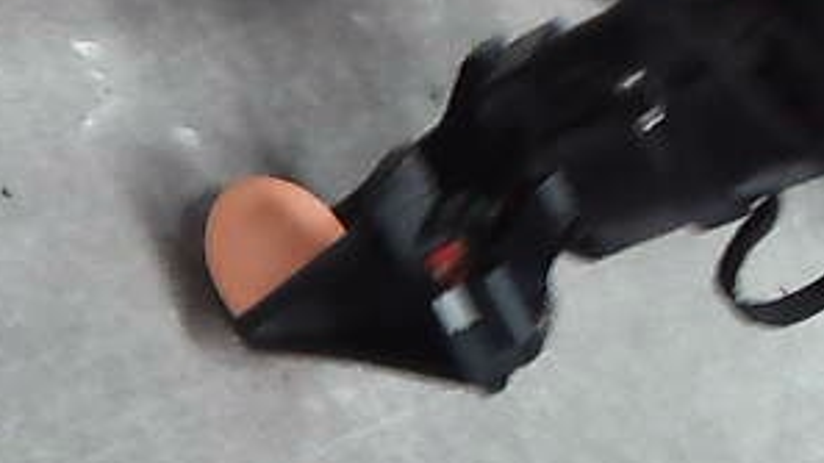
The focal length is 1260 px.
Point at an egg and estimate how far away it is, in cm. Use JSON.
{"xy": [267, 228], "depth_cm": 37.5}
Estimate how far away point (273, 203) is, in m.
0.378
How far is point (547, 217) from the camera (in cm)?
33.4
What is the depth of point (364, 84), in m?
0.481
